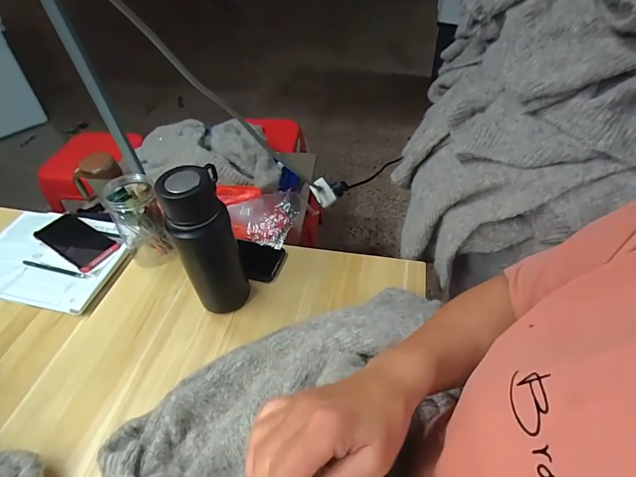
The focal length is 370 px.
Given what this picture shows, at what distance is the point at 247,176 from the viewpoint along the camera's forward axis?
945 mm

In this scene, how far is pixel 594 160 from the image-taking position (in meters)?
0.47

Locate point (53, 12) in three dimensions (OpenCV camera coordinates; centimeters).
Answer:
(-34.0, -29.0, 46.9)

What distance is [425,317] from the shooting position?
479 millimetres

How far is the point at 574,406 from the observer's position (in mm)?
187

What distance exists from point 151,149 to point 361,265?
0.71m

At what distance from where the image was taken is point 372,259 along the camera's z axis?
0.66 metres

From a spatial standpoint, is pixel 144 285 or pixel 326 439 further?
pixel 144 285

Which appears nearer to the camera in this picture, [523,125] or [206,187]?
[206,187]

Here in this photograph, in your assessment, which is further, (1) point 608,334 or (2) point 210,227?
(2) point 210,227

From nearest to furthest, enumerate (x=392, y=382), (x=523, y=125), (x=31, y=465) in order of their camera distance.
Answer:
(x=392, y=382)
(x=31, y=465)
(x=523, y=125)

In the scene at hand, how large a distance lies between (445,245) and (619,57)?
12.57 inches

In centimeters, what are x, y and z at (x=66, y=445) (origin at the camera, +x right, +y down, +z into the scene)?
(-32.7, 27.0, 47.6)

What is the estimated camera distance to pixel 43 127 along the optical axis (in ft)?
7.55

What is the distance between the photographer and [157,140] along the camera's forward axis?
103.4 cm

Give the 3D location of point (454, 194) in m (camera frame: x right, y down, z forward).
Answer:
(0.211, -0.067, 0.563)

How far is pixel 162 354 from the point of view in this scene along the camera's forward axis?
22.71 inches

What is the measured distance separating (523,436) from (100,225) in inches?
30.87

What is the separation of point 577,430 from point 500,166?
42.2cm

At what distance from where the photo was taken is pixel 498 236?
0.54m

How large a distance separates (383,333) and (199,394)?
0.24 meters

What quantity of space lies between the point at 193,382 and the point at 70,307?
0.31 metres

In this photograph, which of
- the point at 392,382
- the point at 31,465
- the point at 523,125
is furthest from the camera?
the point at 523,125
